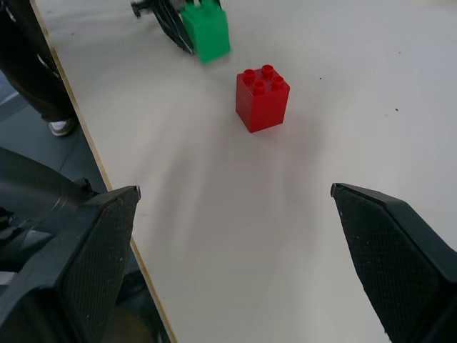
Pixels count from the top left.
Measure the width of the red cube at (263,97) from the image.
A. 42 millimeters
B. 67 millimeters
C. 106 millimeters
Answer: A
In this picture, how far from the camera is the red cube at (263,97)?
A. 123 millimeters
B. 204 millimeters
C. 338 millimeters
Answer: B
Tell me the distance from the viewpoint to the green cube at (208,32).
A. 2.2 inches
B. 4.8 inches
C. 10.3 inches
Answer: C
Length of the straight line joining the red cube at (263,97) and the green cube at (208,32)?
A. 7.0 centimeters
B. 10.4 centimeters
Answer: B
